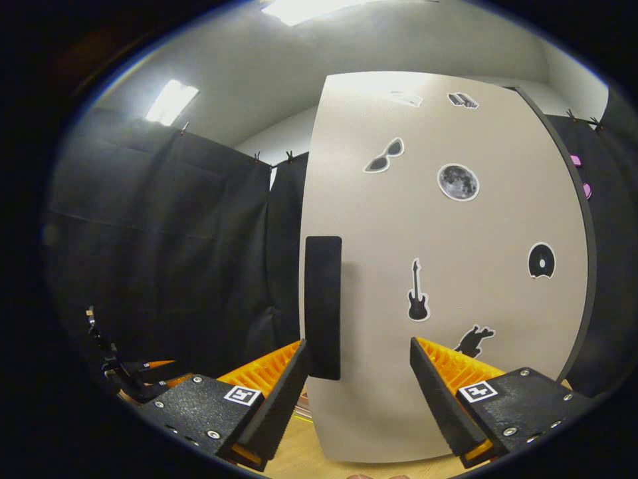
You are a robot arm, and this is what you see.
Q: Let me know the depth of pixel (472, 321).
A: 12.8 cm.
Q: Measure how much further back pixel (447, 108) is relative to pixel (455, 318).
A: 3.0 cm.
Q: Camera-to-part-open cabinet door at (448, 266) range?
A: 14.7 cm.
Q: I want to know how far pixel (518, 330) is from the camera.
A: 10.4 cm.
